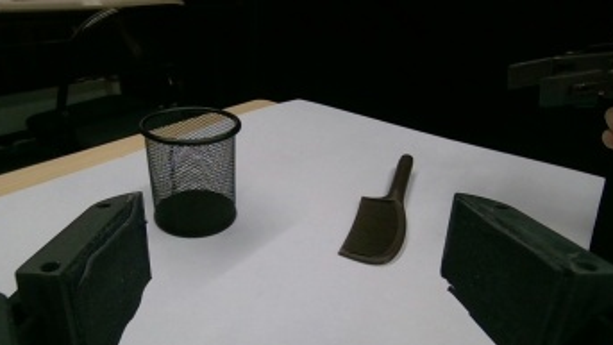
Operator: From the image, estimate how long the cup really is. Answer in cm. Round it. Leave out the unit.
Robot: 13
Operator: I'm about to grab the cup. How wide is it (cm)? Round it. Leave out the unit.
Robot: 8
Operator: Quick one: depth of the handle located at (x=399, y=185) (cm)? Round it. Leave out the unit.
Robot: 44
